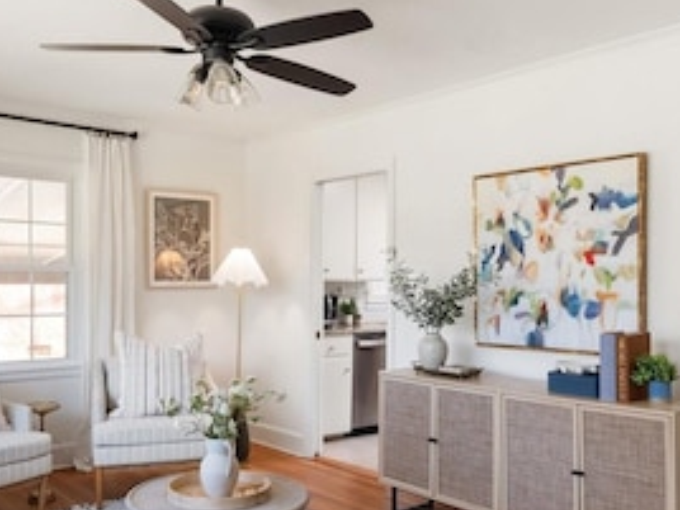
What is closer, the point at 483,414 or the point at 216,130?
the point at 483,414

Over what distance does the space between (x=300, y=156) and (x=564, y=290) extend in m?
2.51

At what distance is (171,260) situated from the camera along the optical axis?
5592 mm

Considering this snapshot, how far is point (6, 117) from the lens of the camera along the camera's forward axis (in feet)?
15.7

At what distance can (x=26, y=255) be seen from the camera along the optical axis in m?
4.92

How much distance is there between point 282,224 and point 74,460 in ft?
7.73

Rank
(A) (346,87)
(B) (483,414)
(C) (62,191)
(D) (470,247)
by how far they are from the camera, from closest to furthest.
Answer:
(A) (346,87), (B) (483,414), (D) (470,247), (C) (62,191)

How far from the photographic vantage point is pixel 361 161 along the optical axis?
5090mm

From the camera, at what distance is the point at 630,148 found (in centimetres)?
364

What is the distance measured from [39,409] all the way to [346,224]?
2775mm

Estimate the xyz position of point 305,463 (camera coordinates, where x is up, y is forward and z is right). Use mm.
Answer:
(-1568, 5260, -264)

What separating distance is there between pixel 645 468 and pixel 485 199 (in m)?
1.77

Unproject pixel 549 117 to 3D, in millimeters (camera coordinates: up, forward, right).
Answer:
(726, 3997, 1123)

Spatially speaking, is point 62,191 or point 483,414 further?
point 62,191

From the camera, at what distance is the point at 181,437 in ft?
14.0

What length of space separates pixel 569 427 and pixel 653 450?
384 mm

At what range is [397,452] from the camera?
406 centimetres

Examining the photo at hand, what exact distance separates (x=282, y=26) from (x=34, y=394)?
3.43 metres

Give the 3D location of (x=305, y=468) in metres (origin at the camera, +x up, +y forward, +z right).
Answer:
(-1.56, 5.10, -0.26)

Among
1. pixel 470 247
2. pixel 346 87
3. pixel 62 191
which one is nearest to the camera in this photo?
pixel 346 87

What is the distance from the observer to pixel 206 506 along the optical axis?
2.66 meters

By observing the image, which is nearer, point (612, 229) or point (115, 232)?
point (612, 229)

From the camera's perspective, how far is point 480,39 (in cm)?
365
